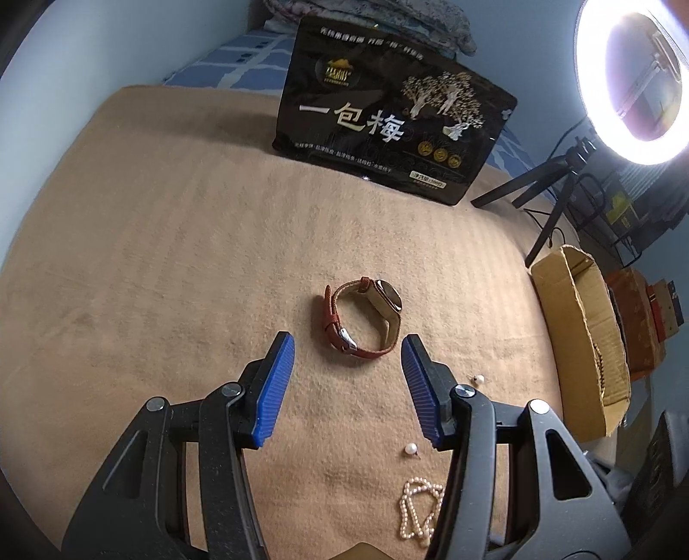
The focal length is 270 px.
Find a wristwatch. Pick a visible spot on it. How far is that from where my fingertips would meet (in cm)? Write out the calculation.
Where the fingertips would meet: at (344, 340), depth ≈ 13.1 cm
Wristwatch: at (379, 292), depth ≈ 19.6 cm
Forward = object depth - fingertip depth = 19.6 - 13.1 = 6.5 cm
Right of the fingertips ≈ 2.5 cm
Down from the fingertips ≈ -1.9 cm
Straight-line distance = sqrt(forward^2 + right^2 + down^2) = sqrt(6.5^2 + 2.5^2 + (-1.9)^2) = 7.2 cm
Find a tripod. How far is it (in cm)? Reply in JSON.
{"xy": [558, 164], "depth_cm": 24.4}
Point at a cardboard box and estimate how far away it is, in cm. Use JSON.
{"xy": [570, 286], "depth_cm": 23.0}
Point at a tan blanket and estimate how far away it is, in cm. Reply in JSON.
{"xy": [171, 244], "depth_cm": 17.6}
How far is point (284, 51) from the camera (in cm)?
49.4
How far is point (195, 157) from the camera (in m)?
0.223
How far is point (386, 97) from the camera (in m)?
0.221
